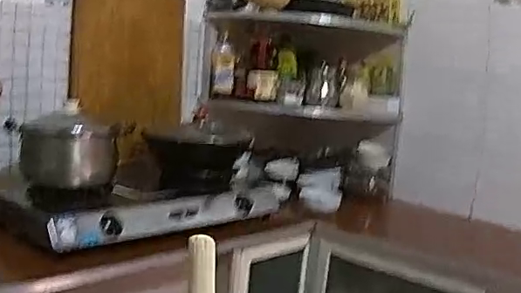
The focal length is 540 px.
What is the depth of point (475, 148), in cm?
171.1
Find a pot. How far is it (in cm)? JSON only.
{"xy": [65, 150], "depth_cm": 121.0}
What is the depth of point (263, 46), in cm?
184.9
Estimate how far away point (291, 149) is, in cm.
215.6
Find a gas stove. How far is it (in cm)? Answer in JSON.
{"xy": [56, 221], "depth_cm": 109.7}
